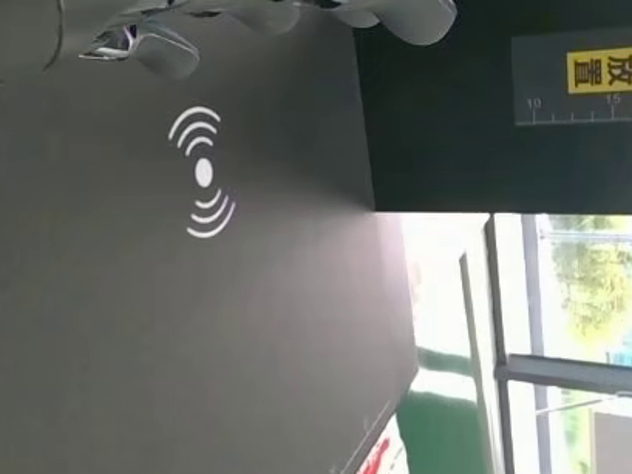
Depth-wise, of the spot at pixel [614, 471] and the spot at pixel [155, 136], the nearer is the spot at pixel [155, 136].
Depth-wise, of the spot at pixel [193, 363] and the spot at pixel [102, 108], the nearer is the spot at pixel [102, 108].
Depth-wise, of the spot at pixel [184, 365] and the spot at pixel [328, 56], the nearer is the spot at pixel [184, 365].
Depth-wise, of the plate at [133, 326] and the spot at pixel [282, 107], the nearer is the plate at [133, 326].
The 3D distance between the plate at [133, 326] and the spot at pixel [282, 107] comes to 0.140 metres.
